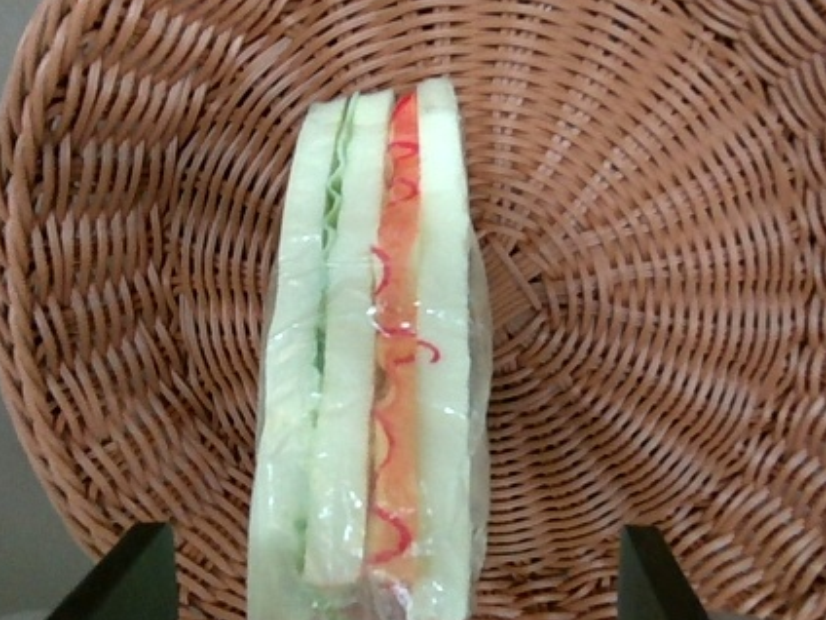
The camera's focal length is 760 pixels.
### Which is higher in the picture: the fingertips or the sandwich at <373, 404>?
the sandwich at <373, 404>

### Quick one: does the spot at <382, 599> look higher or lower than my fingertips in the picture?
lower

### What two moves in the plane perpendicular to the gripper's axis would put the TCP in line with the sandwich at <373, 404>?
left by 0.7 cm, up by 2.6 cm

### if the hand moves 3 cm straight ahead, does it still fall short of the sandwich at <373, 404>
no

